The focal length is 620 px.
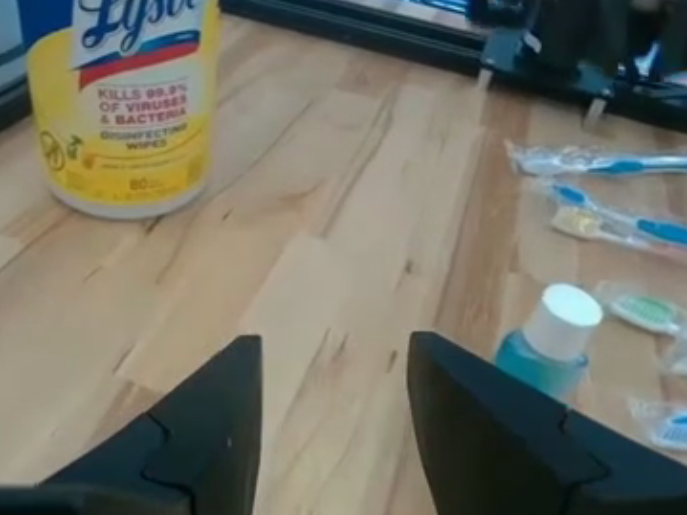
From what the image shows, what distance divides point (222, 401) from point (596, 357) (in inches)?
12.56

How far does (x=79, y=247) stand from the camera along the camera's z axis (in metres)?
0.344

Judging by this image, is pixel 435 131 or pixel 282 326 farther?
pixel 435 131

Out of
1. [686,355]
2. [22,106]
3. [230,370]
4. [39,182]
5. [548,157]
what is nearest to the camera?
[230,370]

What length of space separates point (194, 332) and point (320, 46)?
407mm

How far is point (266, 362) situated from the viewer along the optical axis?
0.307m

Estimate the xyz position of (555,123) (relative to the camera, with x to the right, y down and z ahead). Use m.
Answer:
(0.190, -0.121, 0.577)

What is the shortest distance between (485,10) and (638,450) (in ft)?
1.157

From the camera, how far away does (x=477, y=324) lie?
13.99 inches

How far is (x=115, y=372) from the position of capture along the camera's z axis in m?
0.285

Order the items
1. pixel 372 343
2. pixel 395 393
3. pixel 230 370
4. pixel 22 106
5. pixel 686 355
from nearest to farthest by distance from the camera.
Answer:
pixel 230 370 → pixel 395 393 → pixel 372 343 → pixel 686 355 → pixel 22 106

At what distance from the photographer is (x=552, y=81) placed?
607 millimetres

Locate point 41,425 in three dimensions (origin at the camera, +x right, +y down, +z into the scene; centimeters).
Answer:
(-13.1, 7.3, 25.7)

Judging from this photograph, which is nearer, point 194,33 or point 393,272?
point 194,33

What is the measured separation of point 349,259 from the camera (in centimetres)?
38.0

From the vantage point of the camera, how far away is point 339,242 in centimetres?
39.2

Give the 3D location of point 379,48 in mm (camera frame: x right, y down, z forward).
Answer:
(36, -215, 642)

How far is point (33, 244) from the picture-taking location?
0.340 m

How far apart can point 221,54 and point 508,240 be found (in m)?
0.328

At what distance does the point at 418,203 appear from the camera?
439mm

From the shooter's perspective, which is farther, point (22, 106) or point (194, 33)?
point (22, 106)

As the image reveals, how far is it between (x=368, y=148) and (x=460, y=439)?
41.7cm

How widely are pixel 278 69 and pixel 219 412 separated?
53.7cm
